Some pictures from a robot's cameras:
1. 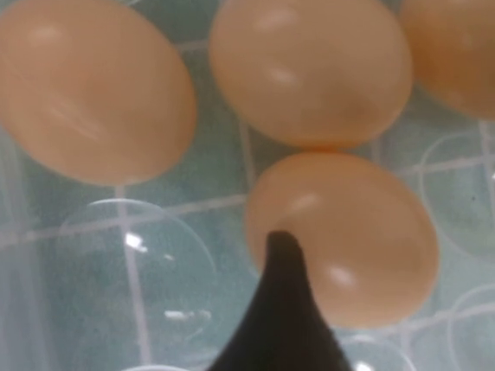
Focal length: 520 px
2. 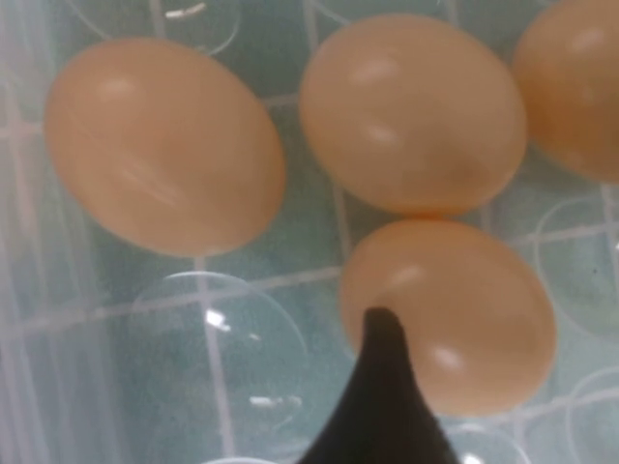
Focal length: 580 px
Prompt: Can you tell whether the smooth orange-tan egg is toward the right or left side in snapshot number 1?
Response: Left

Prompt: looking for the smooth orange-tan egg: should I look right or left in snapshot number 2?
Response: Left

